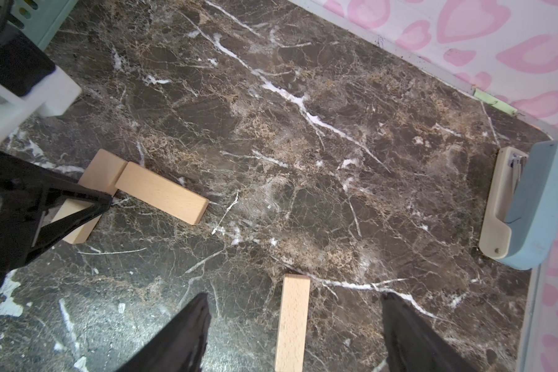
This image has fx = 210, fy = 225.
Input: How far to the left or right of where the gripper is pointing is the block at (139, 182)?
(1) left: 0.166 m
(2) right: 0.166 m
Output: 1
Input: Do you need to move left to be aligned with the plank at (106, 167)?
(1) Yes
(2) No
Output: 1
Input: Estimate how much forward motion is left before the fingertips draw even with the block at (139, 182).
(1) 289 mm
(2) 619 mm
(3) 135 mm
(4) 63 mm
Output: 3
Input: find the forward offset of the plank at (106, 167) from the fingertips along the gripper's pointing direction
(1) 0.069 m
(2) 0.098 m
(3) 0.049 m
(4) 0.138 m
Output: 4
